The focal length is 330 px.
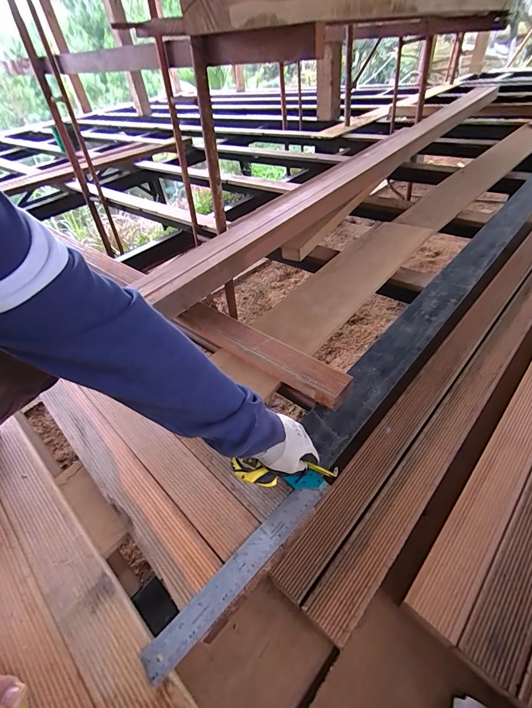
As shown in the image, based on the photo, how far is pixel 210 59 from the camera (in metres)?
1.05

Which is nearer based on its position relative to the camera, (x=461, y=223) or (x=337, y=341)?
(x=461, y=223)

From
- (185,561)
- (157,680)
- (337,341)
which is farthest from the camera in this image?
(337,341)

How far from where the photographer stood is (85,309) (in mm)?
274

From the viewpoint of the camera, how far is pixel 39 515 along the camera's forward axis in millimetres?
514

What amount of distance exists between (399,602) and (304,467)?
0.851 ft

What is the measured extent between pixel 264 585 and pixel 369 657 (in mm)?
175

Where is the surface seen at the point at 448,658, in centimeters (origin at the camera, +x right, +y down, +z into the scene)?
(25.2, 42.2, 46.1)

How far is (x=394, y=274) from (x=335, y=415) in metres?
0.56

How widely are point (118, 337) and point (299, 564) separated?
454 mm

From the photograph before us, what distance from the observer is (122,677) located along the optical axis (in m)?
0.37

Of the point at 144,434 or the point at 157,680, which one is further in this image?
the point at 144,434

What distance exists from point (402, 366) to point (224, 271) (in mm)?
528

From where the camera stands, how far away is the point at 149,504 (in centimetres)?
50.8

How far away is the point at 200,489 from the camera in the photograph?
0.52 m

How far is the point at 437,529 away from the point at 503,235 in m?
1.02

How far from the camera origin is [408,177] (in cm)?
183.0

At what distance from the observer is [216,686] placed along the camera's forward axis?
0.47m

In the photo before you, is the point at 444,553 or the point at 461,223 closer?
the point at 444,553

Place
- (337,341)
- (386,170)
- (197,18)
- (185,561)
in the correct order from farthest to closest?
(337,341) → (386,170) → (197,18) → (185,561)

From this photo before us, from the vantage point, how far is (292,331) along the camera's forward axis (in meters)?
0.83

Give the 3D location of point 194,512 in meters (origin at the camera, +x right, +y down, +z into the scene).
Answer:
(-0.107, 0.236, 0.494)

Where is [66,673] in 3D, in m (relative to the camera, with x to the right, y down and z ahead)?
(-0.226, 0.362, 0.377)
